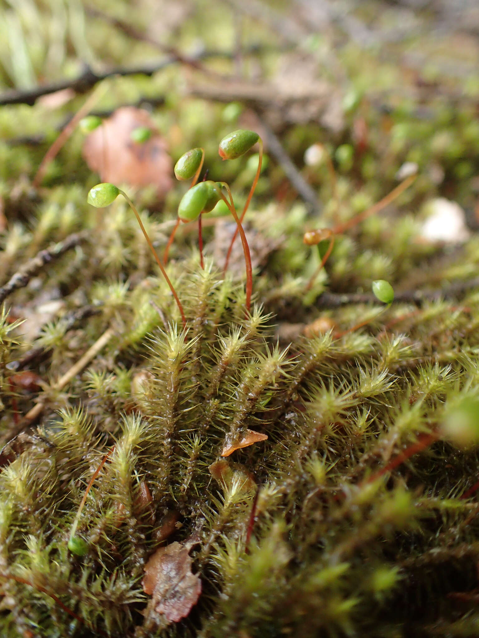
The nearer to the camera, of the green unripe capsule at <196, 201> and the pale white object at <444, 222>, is the green unripe capsule.
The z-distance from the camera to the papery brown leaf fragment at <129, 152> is 0.045 m.
